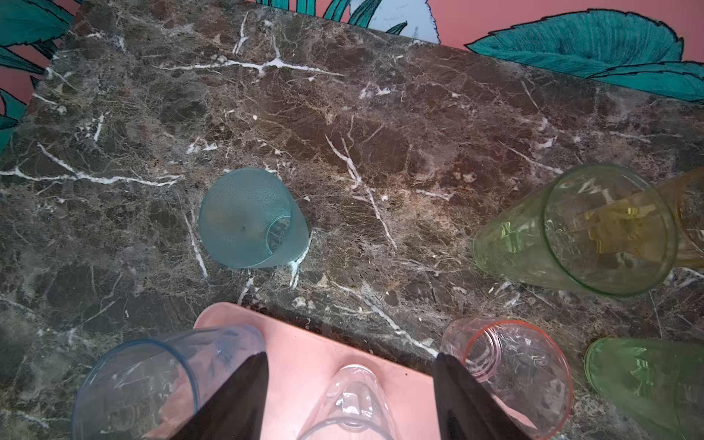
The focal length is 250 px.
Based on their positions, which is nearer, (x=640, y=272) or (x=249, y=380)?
(x=249, y=380)

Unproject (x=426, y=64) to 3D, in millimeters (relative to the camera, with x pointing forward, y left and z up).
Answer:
(345, -108, 214)

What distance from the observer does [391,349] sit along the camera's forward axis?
0.934ft

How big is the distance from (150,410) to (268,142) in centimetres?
28.5

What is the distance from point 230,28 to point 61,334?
0.455 m

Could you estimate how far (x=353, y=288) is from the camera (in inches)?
11.80

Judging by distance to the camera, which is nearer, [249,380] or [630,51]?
[249,380]

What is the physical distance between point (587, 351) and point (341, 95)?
1.354 feet

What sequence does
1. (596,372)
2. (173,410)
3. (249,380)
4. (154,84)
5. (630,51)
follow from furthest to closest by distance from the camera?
(154,84)
(630,51)
(596,372)
(173,410)
(249,380)

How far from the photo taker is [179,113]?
14.03 inches

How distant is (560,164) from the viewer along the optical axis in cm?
31.0

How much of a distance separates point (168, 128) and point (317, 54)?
0.236 m

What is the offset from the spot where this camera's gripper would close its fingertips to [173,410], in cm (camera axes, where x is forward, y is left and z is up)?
(6.0, 10.9, -5.7)

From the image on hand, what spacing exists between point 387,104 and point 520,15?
0.597 feet

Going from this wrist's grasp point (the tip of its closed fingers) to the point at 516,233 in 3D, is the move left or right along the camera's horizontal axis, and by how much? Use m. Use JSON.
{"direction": "right", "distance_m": 0.133}

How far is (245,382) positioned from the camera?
78 mm

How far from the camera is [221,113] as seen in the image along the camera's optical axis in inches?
13.86

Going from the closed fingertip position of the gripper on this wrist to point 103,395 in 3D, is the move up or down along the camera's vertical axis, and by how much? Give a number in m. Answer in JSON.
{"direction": "down", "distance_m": 0.056}

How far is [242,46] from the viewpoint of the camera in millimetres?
369

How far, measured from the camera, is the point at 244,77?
0.360 metres

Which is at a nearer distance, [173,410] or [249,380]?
[249,380]

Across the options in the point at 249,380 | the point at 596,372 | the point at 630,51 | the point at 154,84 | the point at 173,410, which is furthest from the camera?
the point at 154,84

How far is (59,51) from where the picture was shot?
38.9cm

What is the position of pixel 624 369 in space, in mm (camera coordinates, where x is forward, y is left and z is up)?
(223, -251, -120)

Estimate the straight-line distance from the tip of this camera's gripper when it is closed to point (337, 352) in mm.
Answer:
206

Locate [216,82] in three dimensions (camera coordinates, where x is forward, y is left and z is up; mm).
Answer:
(361, 193, 199)

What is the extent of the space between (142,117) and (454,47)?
0.466 m
